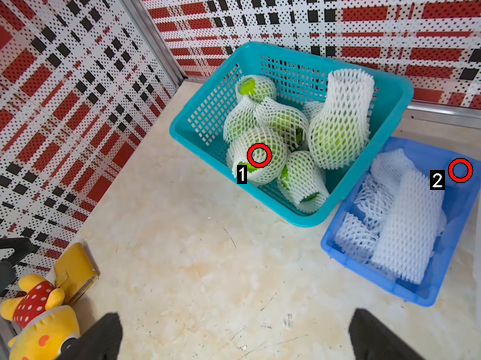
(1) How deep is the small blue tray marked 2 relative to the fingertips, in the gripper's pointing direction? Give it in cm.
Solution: Roughly 24.0 cm.
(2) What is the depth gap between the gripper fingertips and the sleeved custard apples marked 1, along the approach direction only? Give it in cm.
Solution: About 26.3 cm.
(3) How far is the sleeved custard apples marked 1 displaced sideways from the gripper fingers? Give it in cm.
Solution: Something like 3.8 cm to the right.
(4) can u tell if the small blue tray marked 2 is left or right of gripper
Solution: That's right.
